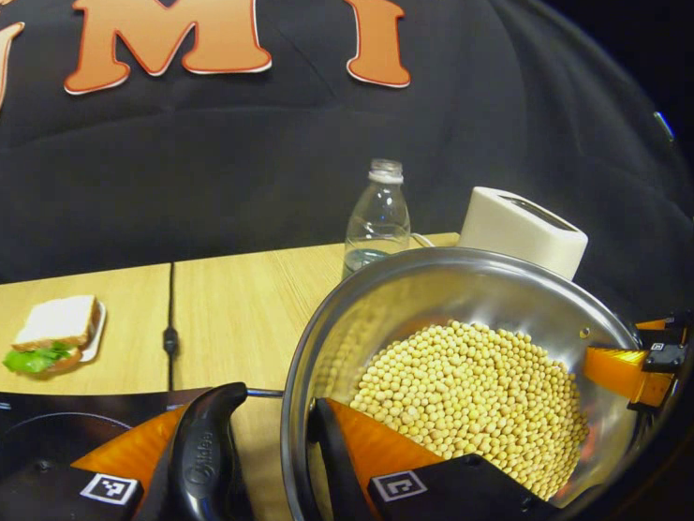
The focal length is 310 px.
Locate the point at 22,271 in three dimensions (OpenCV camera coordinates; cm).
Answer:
(-69.5, 1.8, 36.6)

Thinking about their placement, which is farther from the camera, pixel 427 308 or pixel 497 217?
pixel 497 217

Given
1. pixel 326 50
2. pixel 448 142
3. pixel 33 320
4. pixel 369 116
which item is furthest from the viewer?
pixel 448 142

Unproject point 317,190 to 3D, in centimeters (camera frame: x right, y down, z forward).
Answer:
(-5.1, -15.4, 57.1)

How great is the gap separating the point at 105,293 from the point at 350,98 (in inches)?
22.94

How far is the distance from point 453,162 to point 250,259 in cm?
53.0

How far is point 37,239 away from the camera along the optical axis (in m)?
0.36

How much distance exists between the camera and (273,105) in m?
0.45

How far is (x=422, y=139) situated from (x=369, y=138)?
0.436 ft

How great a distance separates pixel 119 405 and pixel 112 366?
109 mm

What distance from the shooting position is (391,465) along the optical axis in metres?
0.08

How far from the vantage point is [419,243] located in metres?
0.64

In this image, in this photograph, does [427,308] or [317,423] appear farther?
[427,308]

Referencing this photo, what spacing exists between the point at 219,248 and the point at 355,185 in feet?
1.03

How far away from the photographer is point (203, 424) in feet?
0.30

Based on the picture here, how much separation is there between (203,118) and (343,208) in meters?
0.34

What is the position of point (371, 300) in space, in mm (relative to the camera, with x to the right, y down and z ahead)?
(17, 29, 196)

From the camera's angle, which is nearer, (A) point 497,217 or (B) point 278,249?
(A) point 497,217

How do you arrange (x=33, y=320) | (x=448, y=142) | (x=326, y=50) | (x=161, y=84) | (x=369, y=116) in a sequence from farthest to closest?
(x=448, y=142), (x=369, y=116), (x=326, y=50), (x=161, y=84), (x=33, y=320)

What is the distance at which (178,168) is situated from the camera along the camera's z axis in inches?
17.52

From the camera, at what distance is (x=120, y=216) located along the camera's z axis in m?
0.44

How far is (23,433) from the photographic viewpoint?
0.09 m

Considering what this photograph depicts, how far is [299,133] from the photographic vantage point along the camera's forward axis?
1.602 ft
